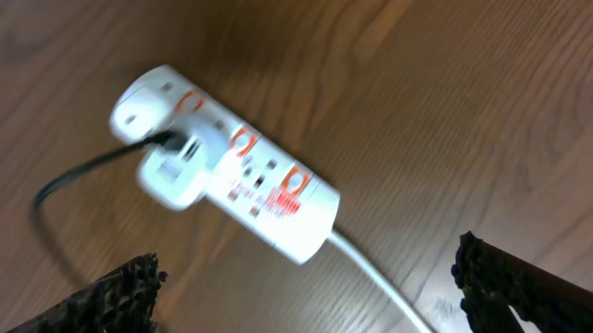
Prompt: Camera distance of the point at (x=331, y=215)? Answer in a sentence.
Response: It's about 24.1 cm away.

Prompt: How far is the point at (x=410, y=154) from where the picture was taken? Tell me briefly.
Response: 26.1 cm from the camera.

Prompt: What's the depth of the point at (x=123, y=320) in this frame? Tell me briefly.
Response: Roughly 8.2 cm from the viewpoint.

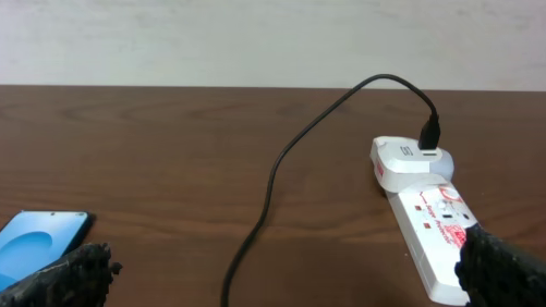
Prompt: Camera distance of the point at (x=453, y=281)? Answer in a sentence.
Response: It's about 26.0 cm away.

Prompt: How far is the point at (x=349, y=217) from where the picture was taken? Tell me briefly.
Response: 34.9 cm from the camera.

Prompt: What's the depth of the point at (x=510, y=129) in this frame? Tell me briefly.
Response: Roughly 50.0 cm from the viewpoint.

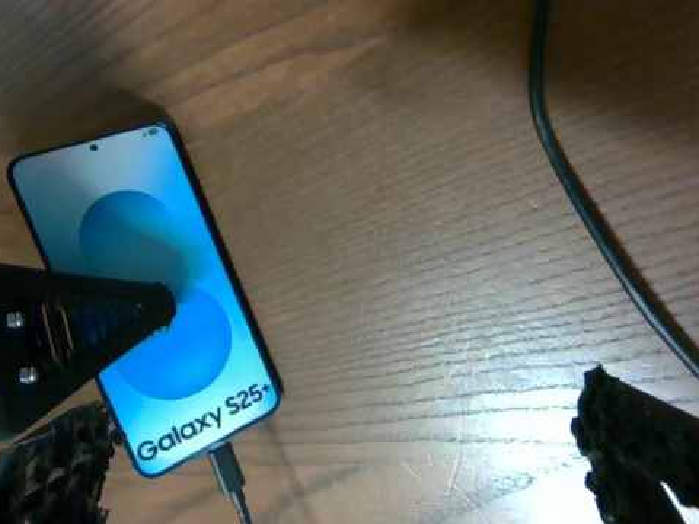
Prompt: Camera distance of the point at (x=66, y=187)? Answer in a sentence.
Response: It's about 20.9 cm away.

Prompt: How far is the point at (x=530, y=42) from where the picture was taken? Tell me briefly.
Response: 16.9 cm from the camera.

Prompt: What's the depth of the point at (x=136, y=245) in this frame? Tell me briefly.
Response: Roughly 21.9 cm from the viewpoint.

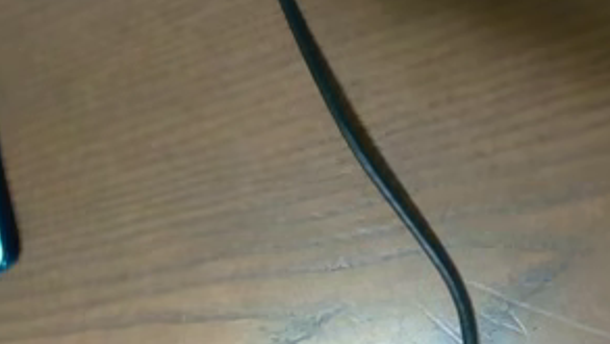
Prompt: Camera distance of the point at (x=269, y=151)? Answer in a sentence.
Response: It's about 25.4 cm away.

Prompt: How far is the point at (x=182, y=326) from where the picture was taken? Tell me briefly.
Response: 26.5 cm from the camera.

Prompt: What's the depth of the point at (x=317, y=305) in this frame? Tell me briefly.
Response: Roughly 25.1 cm from the viewpoint.

